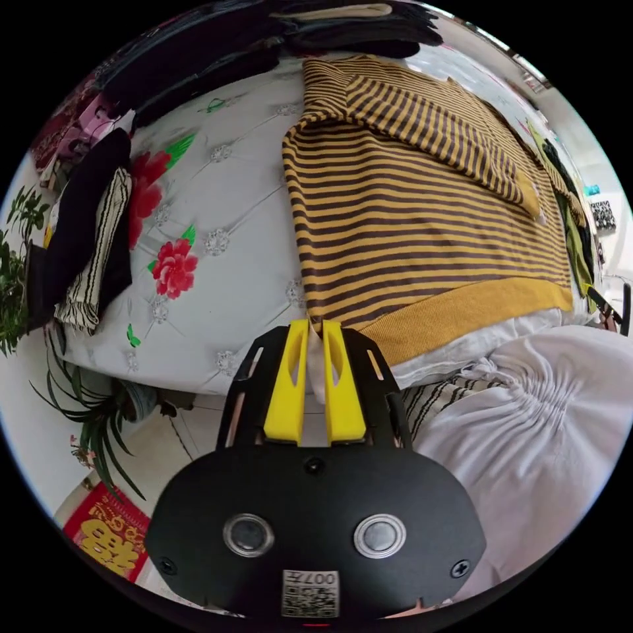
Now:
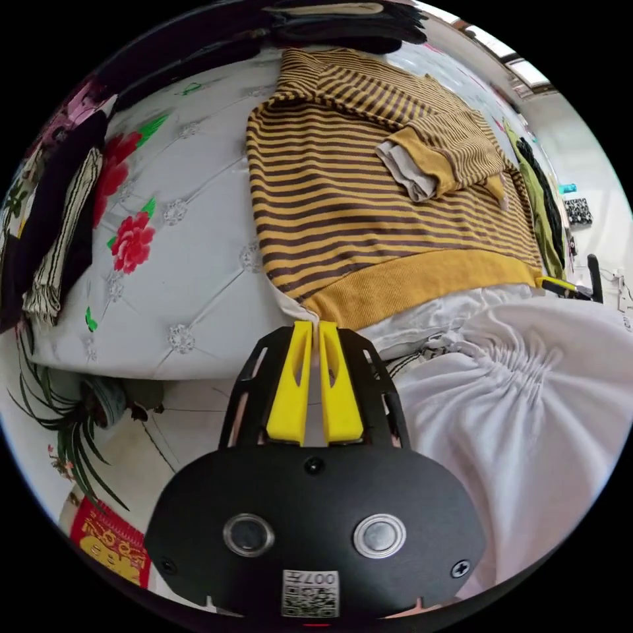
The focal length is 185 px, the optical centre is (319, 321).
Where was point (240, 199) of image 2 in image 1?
[284, 233]
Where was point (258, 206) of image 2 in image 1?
[301, 243]
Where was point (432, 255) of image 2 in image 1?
[467, 289]
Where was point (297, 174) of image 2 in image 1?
[339, 208]
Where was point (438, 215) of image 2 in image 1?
[473, 244]
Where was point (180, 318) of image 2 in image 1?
[228, 345]
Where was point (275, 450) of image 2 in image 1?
on the gripper
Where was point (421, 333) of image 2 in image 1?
[452, 366]
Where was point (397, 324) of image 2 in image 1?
[429, 359]
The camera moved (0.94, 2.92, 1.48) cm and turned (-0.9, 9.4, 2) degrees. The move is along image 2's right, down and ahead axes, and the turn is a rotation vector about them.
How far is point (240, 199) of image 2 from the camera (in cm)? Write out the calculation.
In image 1: (284, 233)
Lens distortion: too large to triangulate
Depth ≈ 15.0 cm
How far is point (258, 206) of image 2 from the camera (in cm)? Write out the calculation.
In image 1: (301, 243)
Lens distortion: too large to triangulate
Depth ≈ 13.9 cm
